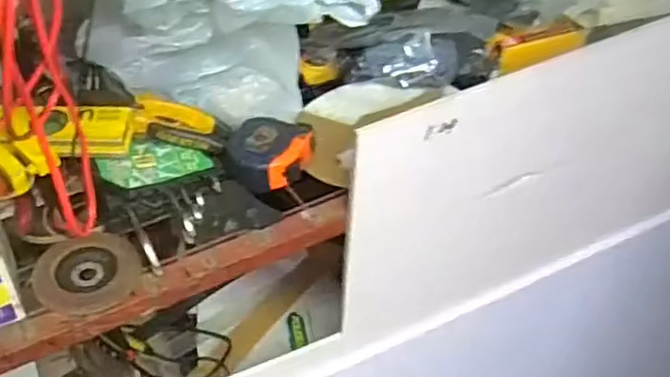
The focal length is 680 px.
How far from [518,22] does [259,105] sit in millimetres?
298

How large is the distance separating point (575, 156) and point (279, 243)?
634mm

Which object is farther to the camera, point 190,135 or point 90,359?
point 90,359

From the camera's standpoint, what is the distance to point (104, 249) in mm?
601

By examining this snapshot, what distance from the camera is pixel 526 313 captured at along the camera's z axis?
1.392 meters

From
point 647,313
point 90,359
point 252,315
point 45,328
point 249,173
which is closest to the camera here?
point 45,328

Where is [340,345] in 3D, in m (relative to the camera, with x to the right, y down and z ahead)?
(0.000, 0.167, 0.761)

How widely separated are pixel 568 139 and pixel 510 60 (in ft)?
0.972

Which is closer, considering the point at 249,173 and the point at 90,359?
the point at 249,173

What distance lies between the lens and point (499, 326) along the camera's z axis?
4.657 feet

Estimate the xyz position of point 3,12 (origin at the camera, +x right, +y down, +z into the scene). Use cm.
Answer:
(-16.5, -8.8, 31.0)

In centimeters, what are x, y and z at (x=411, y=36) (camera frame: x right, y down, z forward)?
(8.2, -17.3, 78.5)

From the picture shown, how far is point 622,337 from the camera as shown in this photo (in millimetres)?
1347

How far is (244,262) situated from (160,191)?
0.102 m

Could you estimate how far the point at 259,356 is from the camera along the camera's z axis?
966 mm

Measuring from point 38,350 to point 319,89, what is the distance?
43.0cm

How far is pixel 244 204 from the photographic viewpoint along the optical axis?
2.141 ft

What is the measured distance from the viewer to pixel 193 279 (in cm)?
60.0

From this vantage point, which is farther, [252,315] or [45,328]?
[252,315]

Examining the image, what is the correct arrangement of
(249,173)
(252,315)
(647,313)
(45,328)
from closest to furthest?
(45,328) < (249,173) < (252,315) < (647,313)

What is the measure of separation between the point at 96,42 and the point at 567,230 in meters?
0.840

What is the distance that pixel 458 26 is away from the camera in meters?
0.764

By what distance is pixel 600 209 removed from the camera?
1.171m
